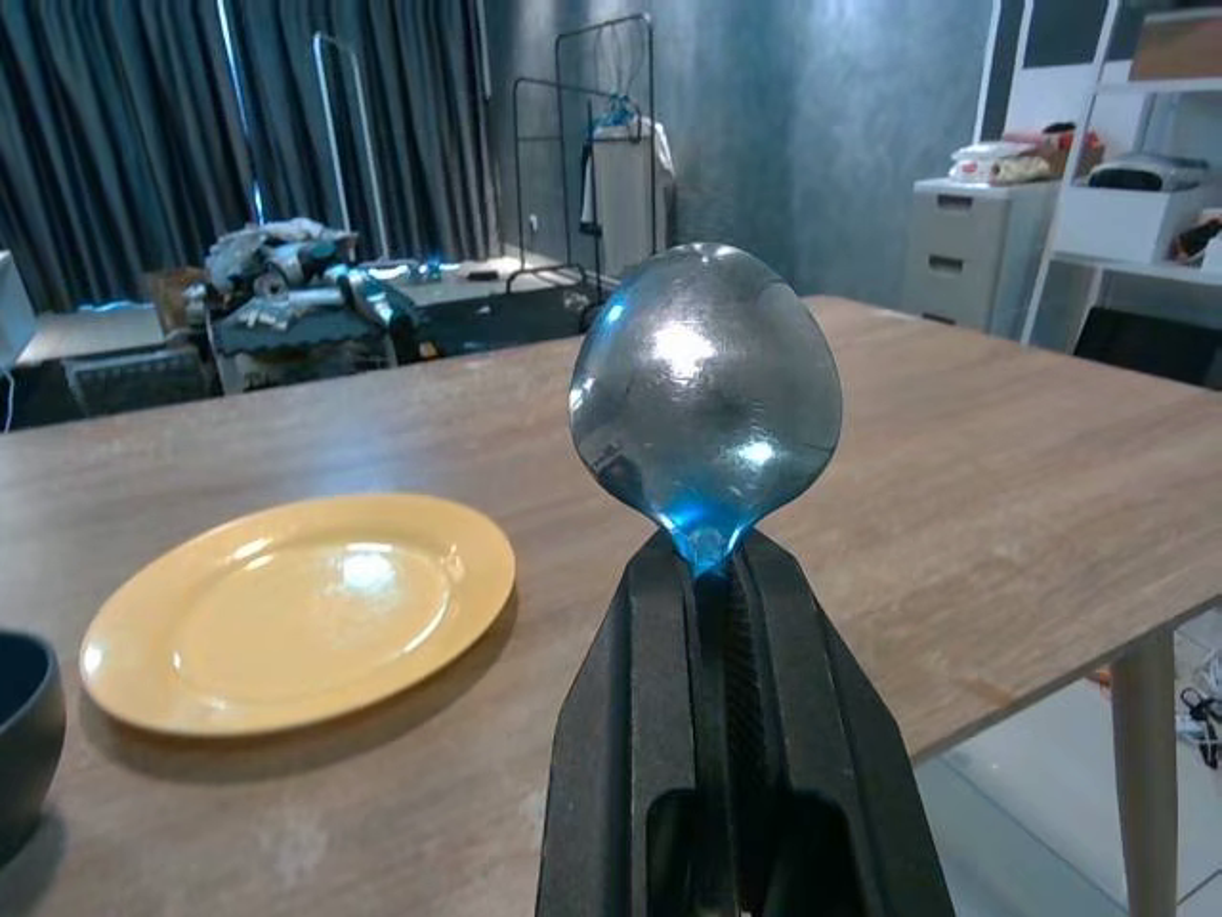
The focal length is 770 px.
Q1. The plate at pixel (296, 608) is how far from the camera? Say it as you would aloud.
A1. forty-one centimetres

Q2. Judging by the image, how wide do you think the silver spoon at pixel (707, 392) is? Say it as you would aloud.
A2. four centimetres

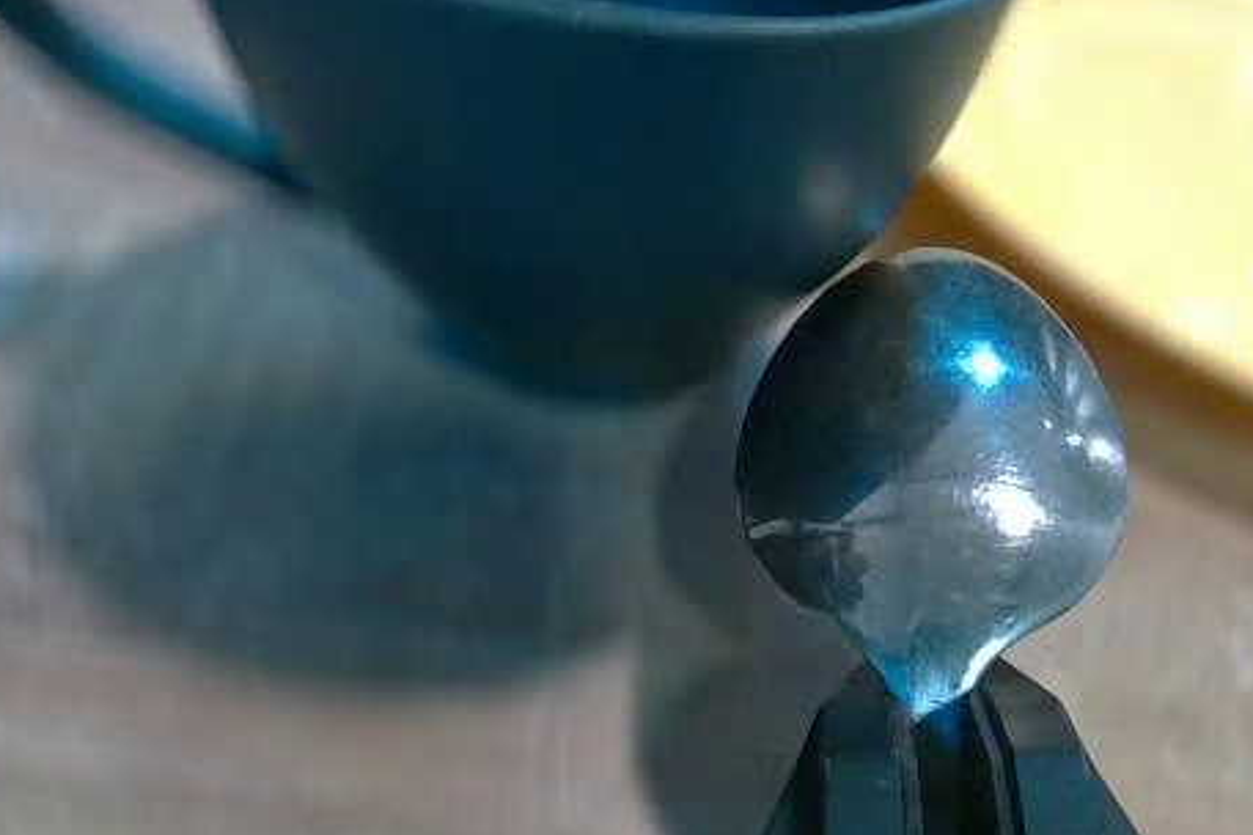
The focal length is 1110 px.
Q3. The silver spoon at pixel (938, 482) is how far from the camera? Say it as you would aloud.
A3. ten centimetres

